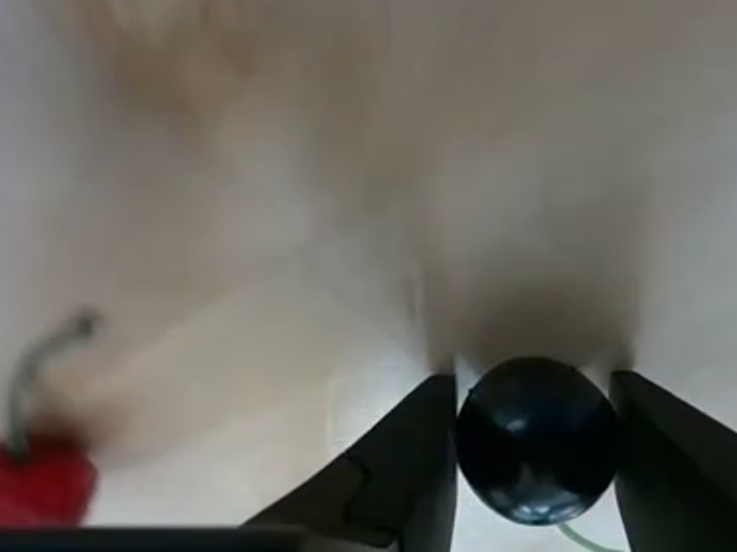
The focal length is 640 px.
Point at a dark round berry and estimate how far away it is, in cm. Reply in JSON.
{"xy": [540, 440], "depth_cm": 9.2}
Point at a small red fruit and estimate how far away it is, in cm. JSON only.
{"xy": [22, 483], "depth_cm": 10.8}
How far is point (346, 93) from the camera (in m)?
0.073
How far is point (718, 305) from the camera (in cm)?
9.7
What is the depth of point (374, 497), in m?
0.064
